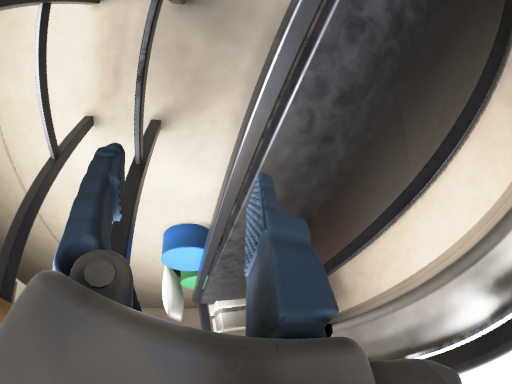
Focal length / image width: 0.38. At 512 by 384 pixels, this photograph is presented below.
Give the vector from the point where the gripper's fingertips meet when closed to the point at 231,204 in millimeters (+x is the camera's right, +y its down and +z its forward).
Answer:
(-90, 49, 599)

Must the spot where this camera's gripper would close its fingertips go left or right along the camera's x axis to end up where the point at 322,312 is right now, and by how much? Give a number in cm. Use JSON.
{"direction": "right", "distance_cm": 2.2}

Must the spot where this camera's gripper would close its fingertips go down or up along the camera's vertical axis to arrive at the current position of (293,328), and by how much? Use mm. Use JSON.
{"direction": "down", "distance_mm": 34}

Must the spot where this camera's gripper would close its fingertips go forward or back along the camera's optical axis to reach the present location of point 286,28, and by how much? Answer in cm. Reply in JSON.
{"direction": "forward", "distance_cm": 19.2}

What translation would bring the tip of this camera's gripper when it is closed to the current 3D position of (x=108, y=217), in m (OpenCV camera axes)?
(-0.066, 0.013, -0.071)

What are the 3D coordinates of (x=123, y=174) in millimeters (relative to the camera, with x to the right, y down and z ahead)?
(-89, -12, 110)

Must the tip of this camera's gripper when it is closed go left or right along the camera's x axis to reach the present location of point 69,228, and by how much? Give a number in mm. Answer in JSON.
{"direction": "left", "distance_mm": 56}

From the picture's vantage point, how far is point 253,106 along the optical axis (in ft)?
1.583

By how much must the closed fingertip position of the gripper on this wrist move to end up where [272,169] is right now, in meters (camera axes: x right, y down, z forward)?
(0.053, -0.067, 0.443)

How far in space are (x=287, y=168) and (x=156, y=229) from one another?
1.128m

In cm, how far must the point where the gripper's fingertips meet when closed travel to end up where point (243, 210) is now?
56.6

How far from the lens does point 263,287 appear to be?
0.062 meters

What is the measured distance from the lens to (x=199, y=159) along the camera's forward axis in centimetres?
95.0

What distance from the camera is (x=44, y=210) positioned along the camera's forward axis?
0.849 meters

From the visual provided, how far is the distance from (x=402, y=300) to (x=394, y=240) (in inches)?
123.41

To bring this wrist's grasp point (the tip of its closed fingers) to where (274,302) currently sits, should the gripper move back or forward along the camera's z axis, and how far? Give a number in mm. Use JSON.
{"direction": "back", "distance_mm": 96}

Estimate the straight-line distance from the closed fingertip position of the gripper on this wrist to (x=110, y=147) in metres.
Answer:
0.103

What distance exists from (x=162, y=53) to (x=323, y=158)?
700mm

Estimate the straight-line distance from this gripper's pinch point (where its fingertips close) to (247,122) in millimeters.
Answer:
417

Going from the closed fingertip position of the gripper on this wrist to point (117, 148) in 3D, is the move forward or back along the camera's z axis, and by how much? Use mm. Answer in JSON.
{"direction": "back", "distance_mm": 46}
